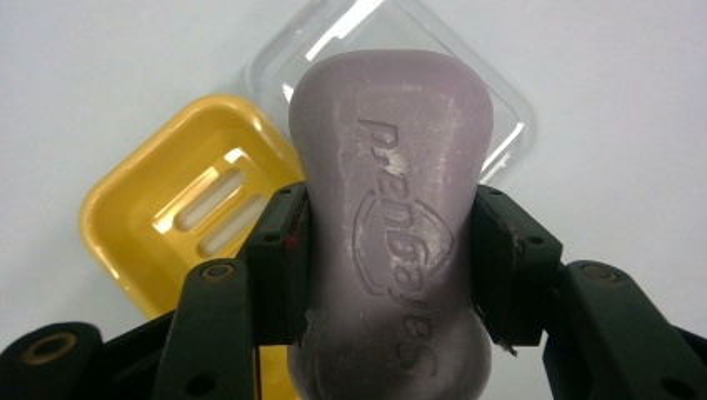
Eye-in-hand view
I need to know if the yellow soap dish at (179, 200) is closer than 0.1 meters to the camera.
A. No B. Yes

A

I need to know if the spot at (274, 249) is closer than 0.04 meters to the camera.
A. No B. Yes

A

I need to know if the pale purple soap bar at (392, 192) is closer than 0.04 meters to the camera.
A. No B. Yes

A

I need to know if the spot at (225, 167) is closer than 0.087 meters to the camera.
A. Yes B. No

B

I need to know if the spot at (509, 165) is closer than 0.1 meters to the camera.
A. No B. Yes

A

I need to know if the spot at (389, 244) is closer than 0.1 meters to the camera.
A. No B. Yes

B

